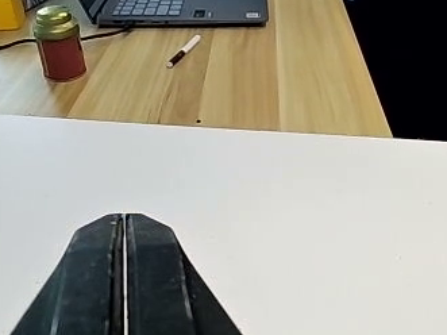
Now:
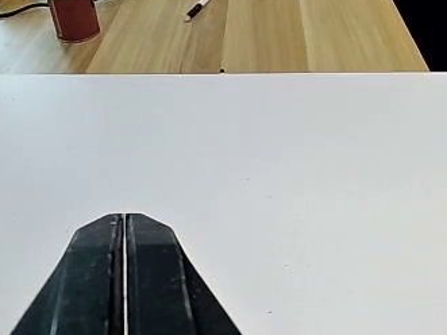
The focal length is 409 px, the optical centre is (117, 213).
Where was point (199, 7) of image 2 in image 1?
[182, 54]
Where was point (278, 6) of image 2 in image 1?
[257, 57]
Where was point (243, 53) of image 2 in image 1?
[220, 104]
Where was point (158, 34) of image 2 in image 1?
[142, 79]
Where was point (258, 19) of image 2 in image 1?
[237, 70]
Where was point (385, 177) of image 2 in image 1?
[342, 244]
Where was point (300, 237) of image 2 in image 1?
[258, 301]
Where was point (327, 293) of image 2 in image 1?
out of view
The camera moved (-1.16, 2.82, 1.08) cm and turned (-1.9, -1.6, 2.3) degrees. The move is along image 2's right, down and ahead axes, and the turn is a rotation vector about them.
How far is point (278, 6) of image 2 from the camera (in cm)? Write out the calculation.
Same point in image 1: (257, 57)
Lens distortion: small
Corrected for the turn = (257, 57) rotated by (1.9, 1.6, -2.3) degrees = (265, 34)
Shift in y = 34 - 6 = 28 px
Pixels from centre = 34 - 213 = -179 px
Depth = (focal length * move down - pixels from centre * move ahead) / shift = (409 * 2.82 - (-179) * 1.08) / 28 = (1153.38 - (-193.32)) / 28 = 1346.7 / 28 = 48.1 cm
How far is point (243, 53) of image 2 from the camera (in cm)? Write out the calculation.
Same point in image 1: (220, 104)
Lens distortion: small
Corrected for the turn = (220, 104) rotated by (1.9, 1.6, -2.3) degrees = (228, 84)
Shift in y = 84 - 53 = 31 px
Pixels from centre = 84 - 213 = -129 px
Depth = (focal length * move down - pixels from centre * move ahead) / shift = (409 * 2.82 - (-129) * 1.08) / 31 = (1153.38 - (-139.32)) / 31 = 1292.7 / 31 = 41.7 cm
